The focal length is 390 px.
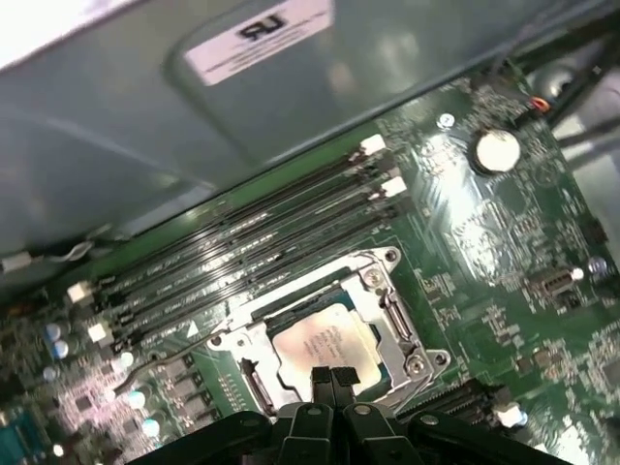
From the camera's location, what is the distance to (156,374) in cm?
18.9

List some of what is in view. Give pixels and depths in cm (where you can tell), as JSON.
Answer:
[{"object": "cpu cover", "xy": [392, 312], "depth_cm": 18.0}, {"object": "green motherboard", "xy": [484, 252], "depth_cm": 18.5}, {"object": "coin battery", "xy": [499, 149], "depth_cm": 17.8}, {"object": "thin wire locking lever", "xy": [160, 361]}]

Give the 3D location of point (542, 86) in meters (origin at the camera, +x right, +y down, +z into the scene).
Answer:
(0.122, -0.078, 0.198)

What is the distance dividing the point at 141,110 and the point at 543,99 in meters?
0.200

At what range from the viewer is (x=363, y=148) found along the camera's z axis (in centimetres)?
16.9

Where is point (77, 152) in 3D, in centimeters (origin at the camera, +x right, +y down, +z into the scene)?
(-5.4, -2.0, 8.9)

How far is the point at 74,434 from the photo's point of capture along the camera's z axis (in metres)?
0.189

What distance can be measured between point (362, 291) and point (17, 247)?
139mm

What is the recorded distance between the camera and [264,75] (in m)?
0.092

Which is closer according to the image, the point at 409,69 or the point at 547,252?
the point at 409,69

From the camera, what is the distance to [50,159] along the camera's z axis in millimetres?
87

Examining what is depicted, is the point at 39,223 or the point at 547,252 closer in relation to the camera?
the point at 39,223

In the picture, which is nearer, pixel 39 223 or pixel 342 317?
pixel 39 223

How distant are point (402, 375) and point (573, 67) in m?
0.179

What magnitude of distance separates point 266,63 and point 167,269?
0.128 meters

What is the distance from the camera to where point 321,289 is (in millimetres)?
182

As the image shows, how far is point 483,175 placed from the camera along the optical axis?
0.184 metres

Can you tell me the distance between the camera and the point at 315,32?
8.4 cm
